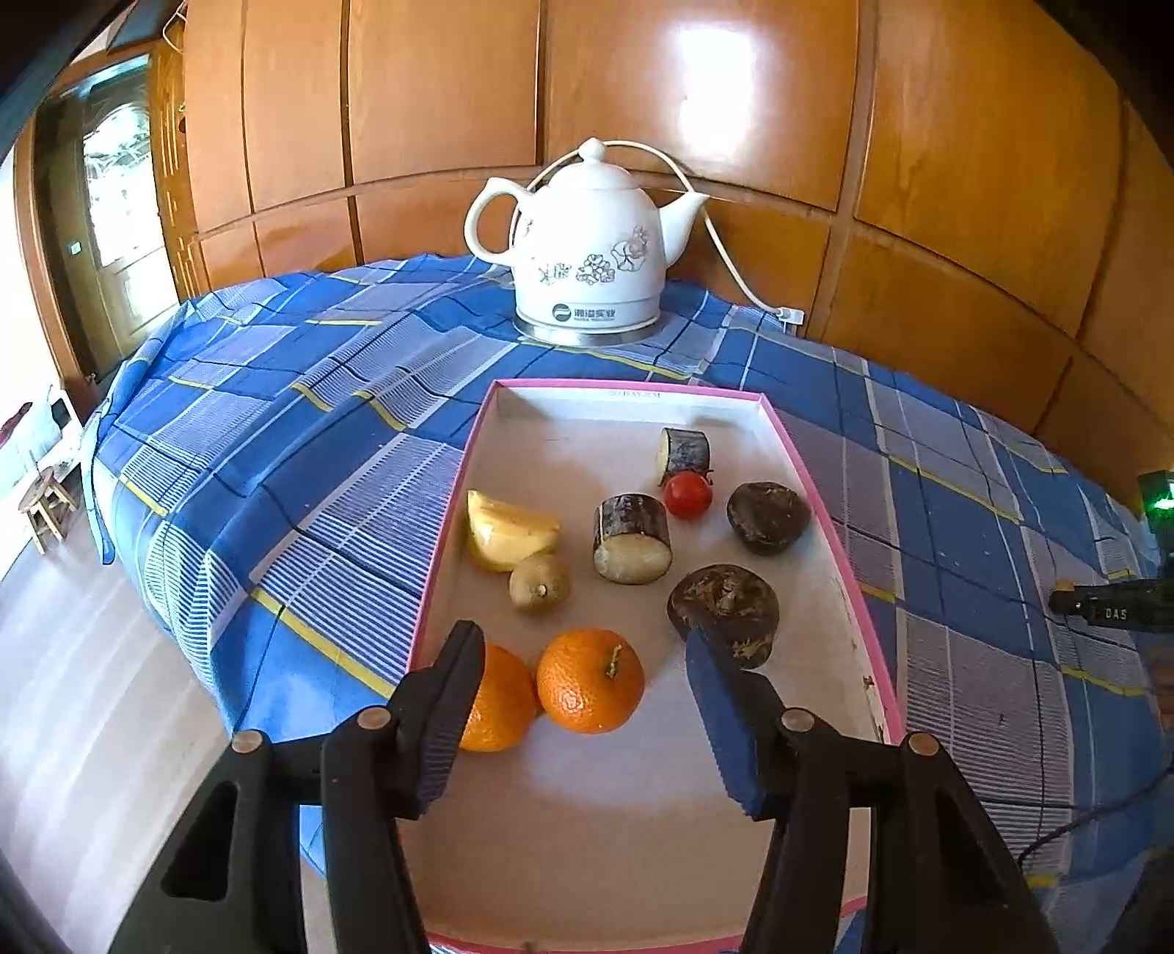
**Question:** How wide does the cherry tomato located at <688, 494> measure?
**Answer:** 2.7 cm wide.

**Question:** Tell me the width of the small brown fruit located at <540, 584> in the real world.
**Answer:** 2.6 cm or so.

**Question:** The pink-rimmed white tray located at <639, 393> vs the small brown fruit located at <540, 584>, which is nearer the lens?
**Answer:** The small brown fruit is closer to the camera.

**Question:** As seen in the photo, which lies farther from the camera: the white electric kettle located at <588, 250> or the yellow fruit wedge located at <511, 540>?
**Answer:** Farther: the white electric kettle

